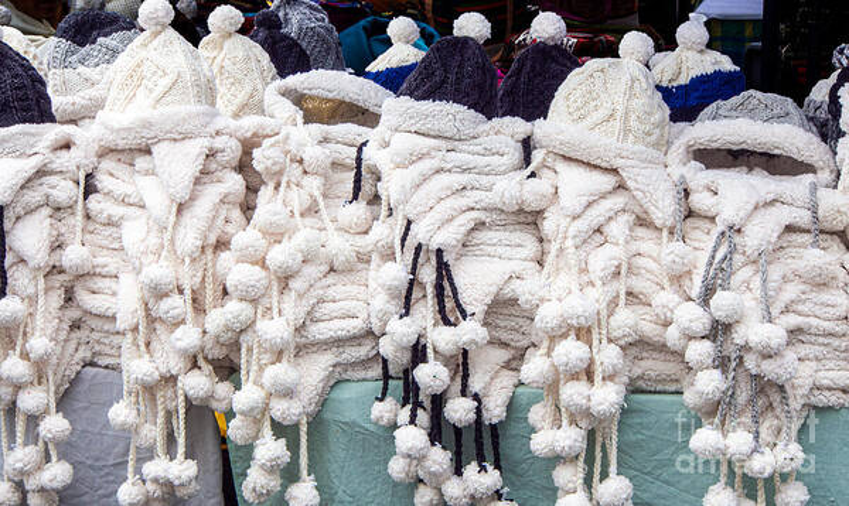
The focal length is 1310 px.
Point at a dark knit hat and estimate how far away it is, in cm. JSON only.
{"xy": [454, 75], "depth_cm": 291.6}
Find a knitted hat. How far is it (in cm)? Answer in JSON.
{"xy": [536, 71], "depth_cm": 306.8}
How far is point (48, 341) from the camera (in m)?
2.863
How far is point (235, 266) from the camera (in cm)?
281.7
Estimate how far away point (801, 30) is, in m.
4.301
